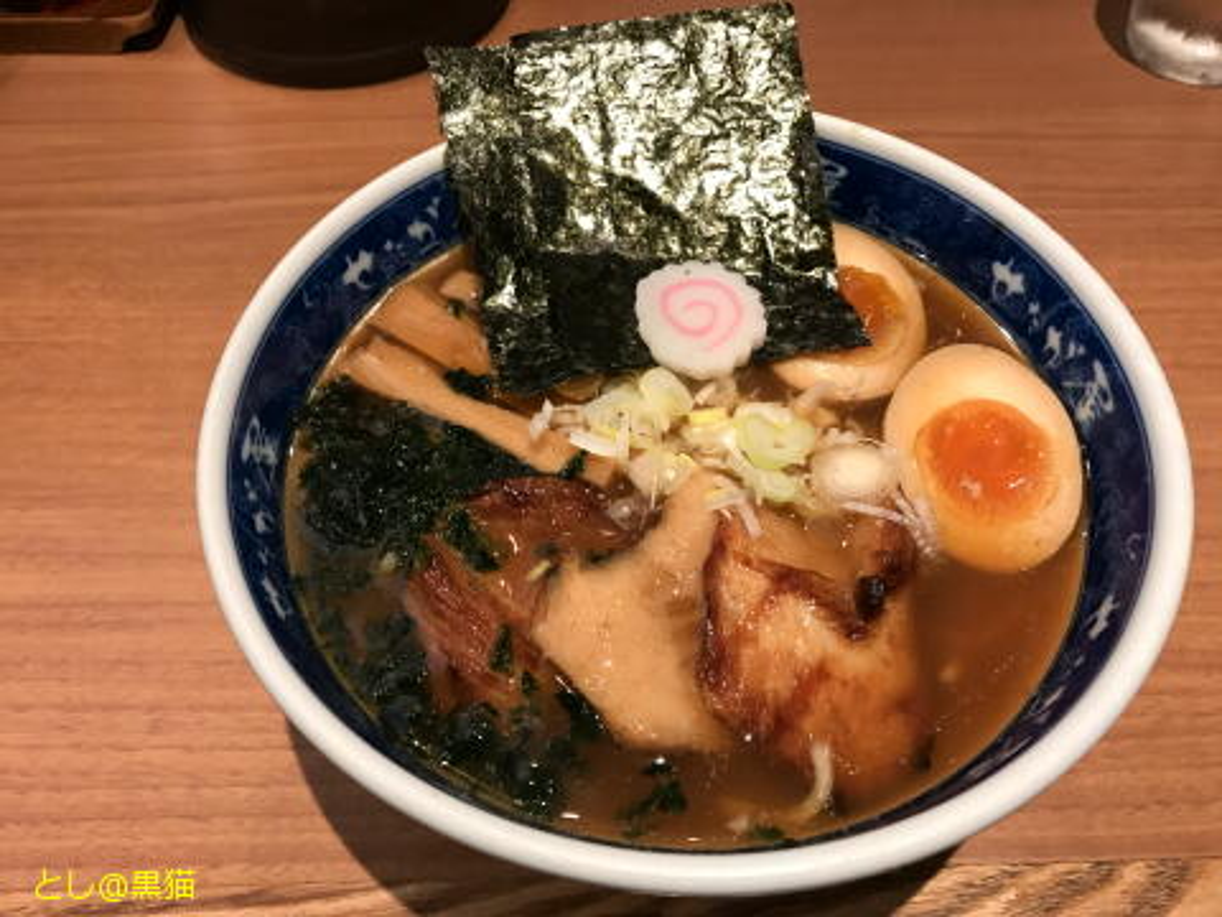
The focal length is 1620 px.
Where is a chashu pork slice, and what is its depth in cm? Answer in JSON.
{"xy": [818, 655], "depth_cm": 32.4}
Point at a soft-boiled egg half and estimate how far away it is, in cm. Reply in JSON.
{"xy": [986, 457], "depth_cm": 36.1}
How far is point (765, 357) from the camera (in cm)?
39.2
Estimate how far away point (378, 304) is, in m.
0.391
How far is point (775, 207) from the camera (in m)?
0.393
